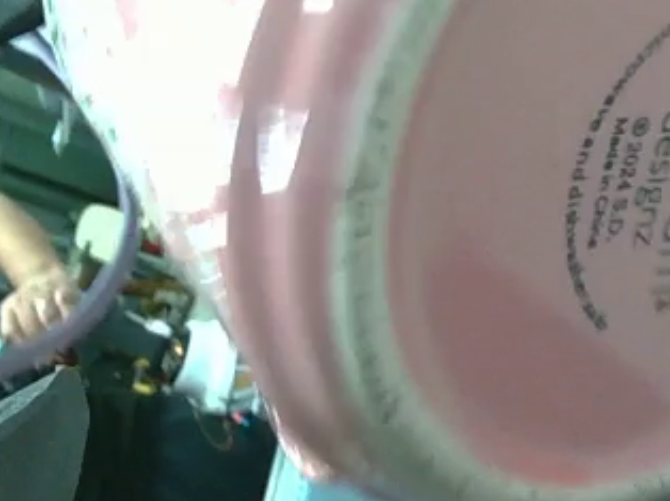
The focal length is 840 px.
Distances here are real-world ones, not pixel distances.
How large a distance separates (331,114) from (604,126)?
23mm

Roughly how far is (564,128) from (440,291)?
15 millimetres

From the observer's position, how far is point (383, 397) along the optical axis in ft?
0.21

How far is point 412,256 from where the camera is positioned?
61mm

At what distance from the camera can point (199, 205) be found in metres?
0.07

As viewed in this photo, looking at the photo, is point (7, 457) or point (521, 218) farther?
point (7, 457)

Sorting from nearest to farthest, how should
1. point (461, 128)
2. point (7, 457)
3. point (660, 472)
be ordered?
point (461, 128) → point (660, 472) → point (7, 457)

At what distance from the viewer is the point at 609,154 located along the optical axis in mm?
65

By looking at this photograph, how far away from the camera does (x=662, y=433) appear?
7.9cm

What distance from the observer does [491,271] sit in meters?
0.07

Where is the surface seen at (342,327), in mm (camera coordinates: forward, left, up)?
(61, -1, -6)

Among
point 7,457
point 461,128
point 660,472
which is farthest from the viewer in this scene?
point 7,457

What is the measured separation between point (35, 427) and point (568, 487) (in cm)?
8.2

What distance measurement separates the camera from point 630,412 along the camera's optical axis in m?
0.08

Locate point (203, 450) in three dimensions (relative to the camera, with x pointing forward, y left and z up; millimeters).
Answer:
(1104, 173, -266)

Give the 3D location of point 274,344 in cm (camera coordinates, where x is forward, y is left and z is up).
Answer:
(6.3, 0.5, -0.7)

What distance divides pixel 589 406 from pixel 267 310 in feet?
0.11

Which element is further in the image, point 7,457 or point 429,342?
point 7,457

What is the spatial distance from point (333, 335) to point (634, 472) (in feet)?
0.12

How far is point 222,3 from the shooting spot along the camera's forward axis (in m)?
0.06

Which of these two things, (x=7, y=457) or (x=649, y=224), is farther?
(x=7, y=457)

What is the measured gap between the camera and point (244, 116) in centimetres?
5.7
